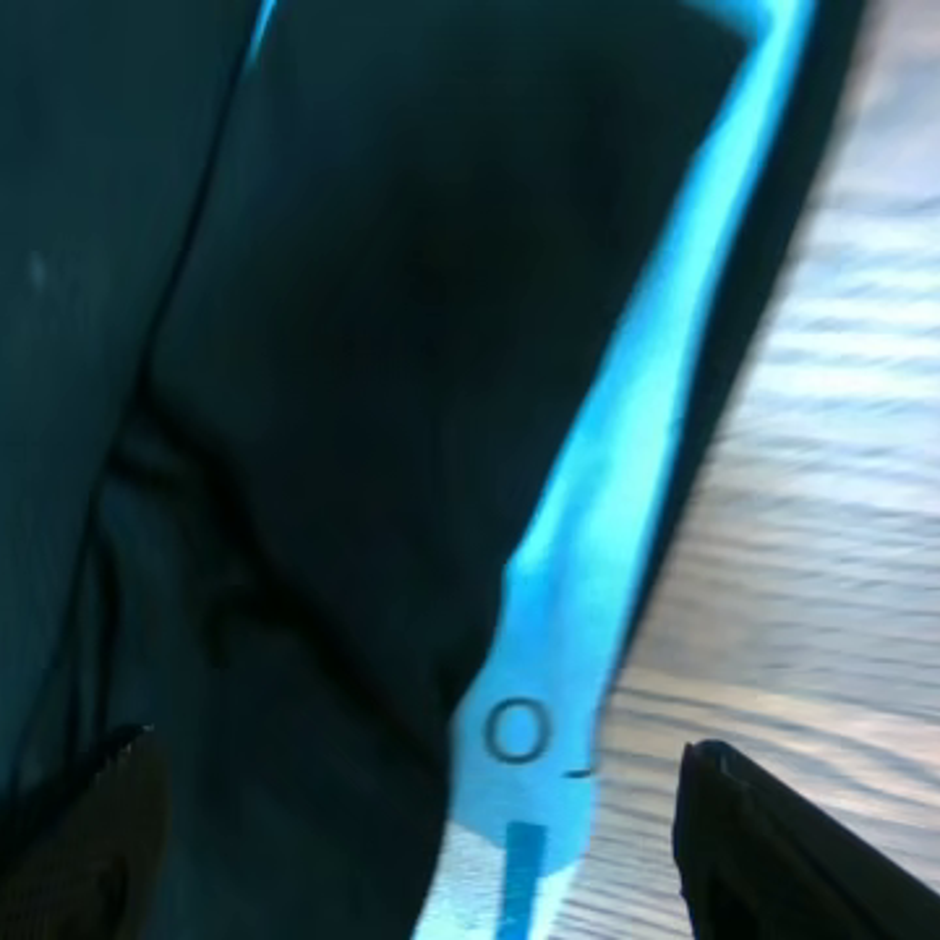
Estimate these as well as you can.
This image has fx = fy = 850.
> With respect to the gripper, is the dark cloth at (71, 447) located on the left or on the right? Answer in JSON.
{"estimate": "left"}
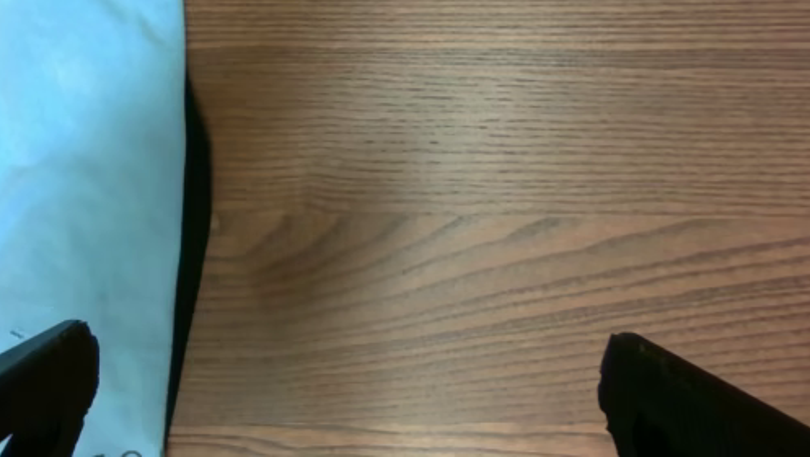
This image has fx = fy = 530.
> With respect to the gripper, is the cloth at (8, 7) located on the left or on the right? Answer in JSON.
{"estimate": "left"}
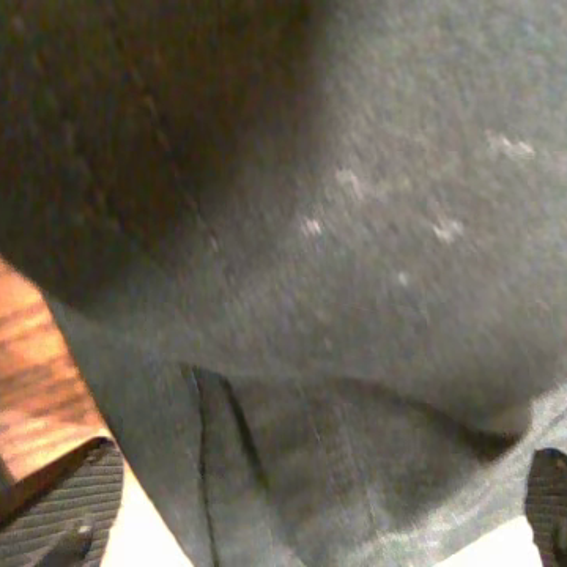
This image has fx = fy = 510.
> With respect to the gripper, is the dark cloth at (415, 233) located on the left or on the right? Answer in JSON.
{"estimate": "right"}
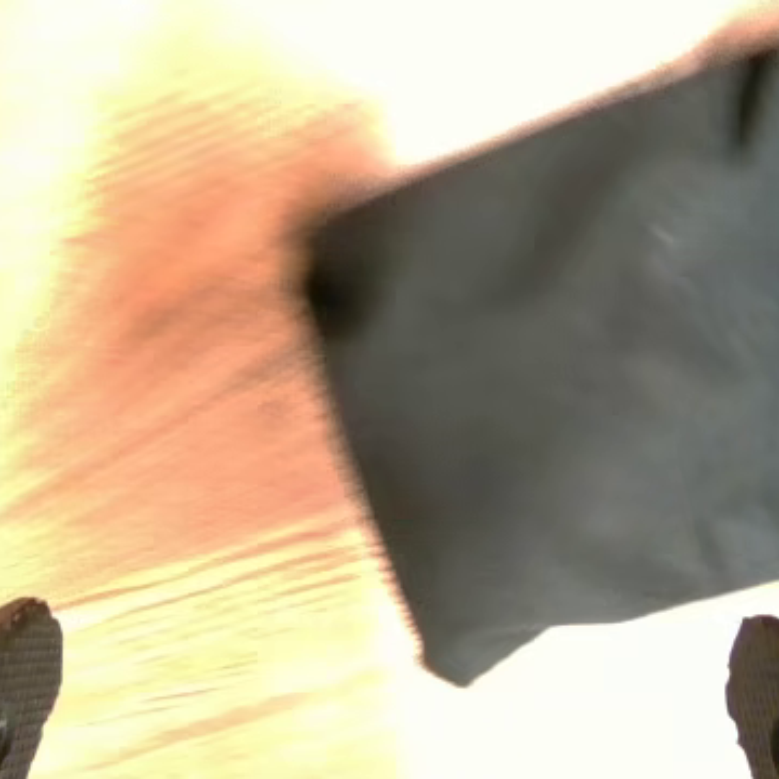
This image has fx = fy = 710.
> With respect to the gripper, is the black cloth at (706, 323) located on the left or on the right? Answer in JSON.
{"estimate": "right"}
